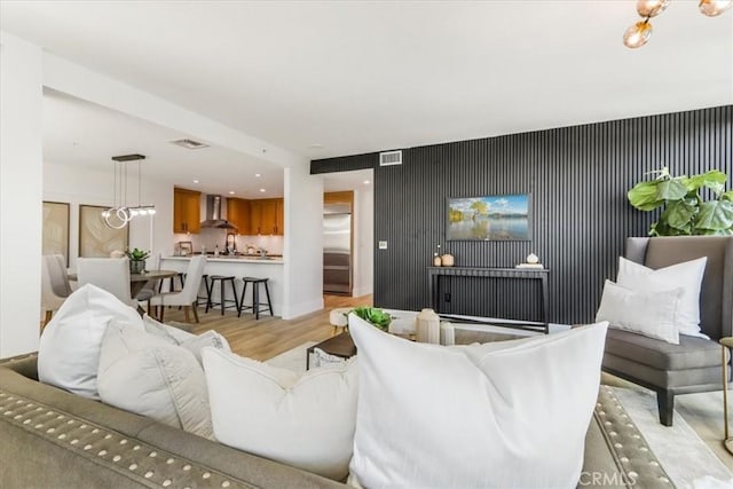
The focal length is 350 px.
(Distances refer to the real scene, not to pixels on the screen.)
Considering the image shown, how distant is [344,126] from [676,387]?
12.2 feet

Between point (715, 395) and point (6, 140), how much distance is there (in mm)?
5269

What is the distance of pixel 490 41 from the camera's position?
2.38 metres

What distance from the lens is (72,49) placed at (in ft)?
8.24

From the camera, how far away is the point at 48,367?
1069mm

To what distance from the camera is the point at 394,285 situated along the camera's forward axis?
5.31m

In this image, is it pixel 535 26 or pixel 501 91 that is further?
pixel 501 91

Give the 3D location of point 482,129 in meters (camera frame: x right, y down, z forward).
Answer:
(1.44, -1.41, 4.35)

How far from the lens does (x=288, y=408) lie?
0.72 meters

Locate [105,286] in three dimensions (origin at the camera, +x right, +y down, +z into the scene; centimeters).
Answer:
(-275, 45, 371)

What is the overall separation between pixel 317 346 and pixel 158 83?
2.61 meters

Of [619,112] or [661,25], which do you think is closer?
[661,25]

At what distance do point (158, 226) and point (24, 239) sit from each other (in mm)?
4958

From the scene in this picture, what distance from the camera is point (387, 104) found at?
3.49 meters

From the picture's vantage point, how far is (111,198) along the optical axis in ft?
20.6

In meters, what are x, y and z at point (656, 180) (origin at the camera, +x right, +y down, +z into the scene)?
(2.87, -0.63, 3.48)

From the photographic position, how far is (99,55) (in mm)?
2584

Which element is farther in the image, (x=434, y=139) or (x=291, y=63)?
(x=434, y=139)

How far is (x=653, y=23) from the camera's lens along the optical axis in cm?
221

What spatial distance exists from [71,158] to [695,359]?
7.35 metres

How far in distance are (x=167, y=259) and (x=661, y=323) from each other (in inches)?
254

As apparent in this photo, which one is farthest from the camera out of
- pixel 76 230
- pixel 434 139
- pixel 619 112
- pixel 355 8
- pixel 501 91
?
pixel 76 230

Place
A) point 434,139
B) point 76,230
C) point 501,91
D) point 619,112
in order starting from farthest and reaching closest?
point 76,230
point 434,139
point 619,112
point 501,91
